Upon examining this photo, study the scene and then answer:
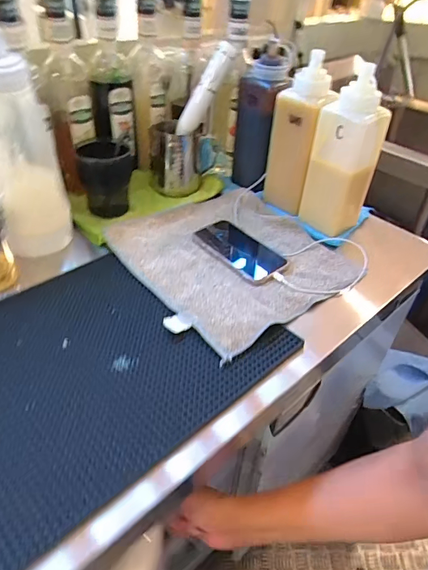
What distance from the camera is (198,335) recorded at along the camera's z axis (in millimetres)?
477

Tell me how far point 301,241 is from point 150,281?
0.821ft

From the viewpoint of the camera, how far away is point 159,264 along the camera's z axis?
22.78 inches

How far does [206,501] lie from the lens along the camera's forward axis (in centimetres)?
48.4

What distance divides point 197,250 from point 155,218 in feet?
0.33

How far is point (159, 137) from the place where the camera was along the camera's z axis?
69.4 centimetres

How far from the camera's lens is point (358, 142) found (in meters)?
0.57

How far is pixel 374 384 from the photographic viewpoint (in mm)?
827

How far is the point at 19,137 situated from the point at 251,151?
0.41m

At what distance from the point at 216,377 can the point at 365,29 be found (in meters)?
1.12

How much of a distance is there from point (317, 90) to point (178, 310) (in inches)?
15.05

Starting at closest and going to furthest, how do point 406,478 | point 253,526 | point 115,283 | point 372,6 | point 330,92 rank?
1. point 406,478
2. point 253,526
3. point 115,283
4. point 330,92
5. point 372,6

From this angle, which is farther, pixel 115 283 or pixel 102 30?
pixel 102 30

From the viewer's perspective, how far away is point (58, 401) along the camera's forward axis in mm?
409

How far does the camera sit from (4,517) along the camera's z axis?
32.7 cm

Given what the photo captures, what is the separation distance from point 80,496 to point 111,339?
174 millimetres

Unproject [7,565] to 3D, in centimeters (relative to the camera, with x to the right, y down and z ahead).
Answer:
(-15.4, 20.9, 30.1)

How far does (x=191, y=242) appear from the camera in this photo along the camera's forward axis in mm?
623

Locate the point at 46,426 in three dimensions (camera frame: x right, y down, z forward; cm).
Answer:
(-16.2, 13.6, 39.0)

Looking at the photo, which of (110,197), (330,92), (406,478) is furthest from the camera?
(110,197)

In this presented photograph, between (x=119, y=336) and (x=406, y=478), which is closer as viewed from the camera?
(x=406, y=478)

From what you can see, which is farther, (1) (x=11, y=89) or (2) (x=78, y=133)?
(2) (x=78, y=133)

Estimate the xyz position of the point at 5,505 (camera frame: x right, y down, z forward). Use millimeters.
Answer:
(-172, 183, 335)
